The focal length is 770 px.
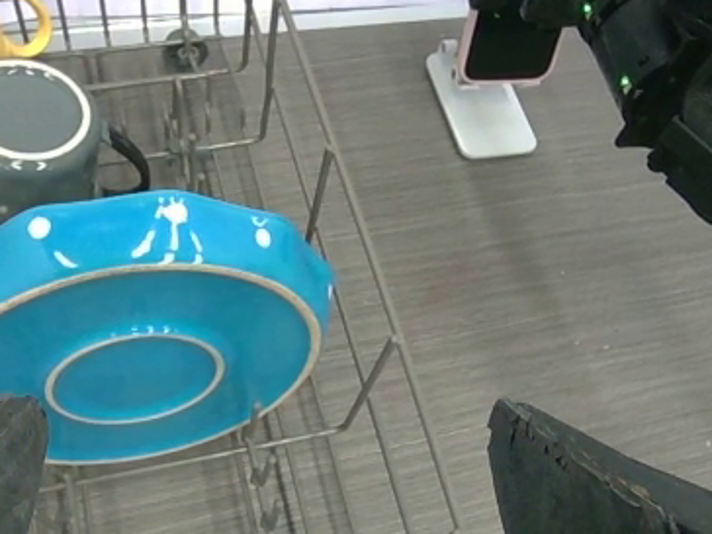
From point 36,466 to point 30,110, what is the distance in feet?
1.05

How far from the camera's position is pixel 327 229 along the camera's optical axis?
22.24 inches

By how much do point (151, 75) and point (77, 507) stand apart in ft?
1.09

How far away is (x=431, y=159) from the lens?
61.9cm

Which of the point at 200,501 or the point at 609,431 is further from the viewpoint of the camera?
the point at 609,431

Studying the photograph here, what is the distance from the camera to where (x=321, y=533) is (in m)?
0.45

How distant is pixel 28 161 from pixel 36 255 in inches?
5.89

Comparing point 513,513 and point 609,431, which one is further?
point 609,431

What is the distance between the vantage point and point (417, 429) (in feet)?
1.64

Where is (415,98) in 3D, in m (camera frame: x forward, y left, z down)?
(0.649, -0.048, -0.137)

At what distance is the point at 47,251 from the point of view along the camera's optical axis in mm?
264

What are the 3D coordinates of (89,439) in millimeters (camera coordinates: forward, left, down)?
(364, 132, 85)

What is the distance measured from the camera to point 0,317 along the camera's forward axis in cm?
27.3

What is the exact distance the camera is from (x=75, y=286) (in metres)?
0.27

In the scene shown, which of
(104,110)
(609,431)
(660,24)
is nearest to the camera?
(660,24)

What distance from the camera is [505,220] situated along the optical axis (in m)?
0.60

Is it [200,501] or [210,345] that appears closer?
[210,345]

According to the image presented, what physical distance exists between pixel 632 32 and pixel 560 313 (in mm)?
215

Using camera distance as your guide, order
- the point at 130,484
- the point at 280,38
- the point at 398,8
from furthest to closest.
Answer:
1. the point at 398,8
2. the point at 280,38
3. the point at 130,484

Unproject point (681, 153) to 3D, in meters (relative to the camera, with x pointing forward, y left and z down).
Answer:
(0.394, -0.158, -0.055)

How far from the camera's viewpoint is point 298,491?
1.494 ft

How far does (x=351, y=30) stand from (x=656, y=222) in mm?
297

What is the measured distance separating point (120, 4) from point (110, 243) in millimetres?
369
